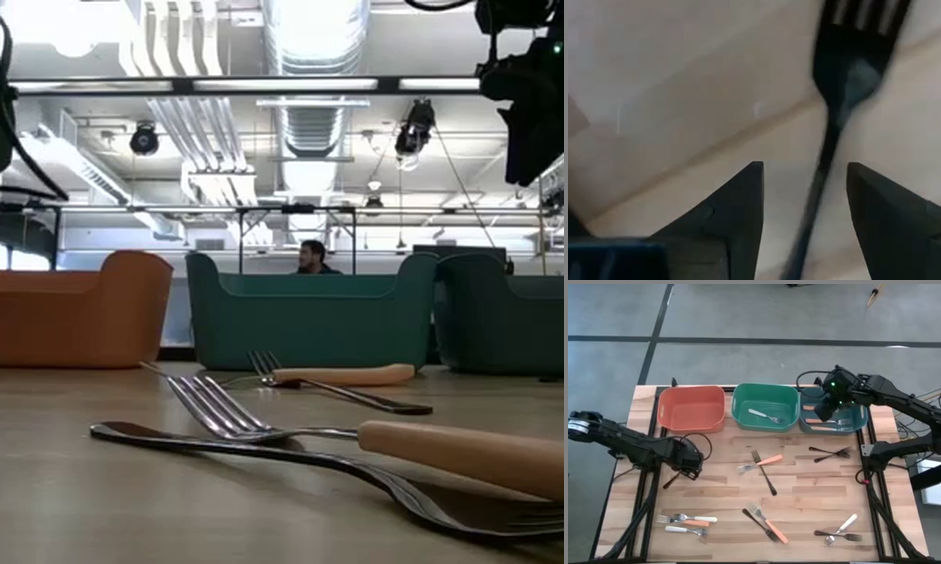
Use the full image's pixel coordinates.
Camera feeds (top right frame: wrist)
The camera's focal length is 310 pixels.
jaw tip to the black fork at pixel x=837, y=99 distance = 2.9 cm.
